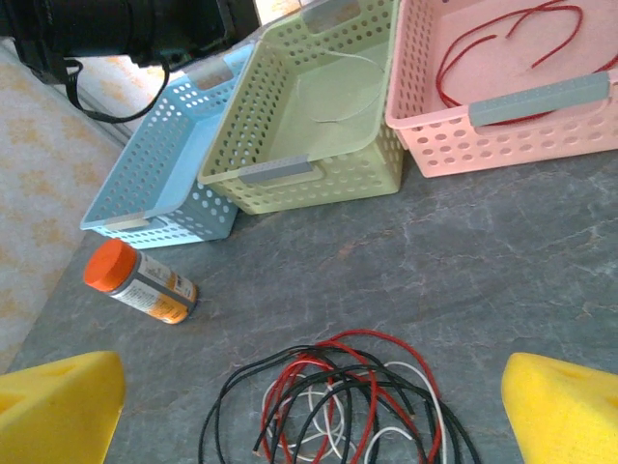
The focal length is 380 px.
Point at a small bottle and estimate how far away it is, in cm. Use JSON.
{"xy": [119, 270], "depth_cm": 35.6}
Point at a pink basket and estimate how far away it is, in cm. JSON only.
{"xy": [454, 140], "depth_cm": 30.1}
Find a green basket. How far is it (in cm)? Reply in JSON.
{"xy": [357, 152], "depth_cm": 31.8}
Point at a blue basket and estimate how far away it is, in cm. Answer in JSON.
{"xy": [157, 181], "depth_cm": 60.4}
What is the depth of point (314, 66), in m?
0.569
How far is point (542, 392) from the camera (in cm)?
7.9
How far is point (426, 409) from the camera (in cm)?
25.2
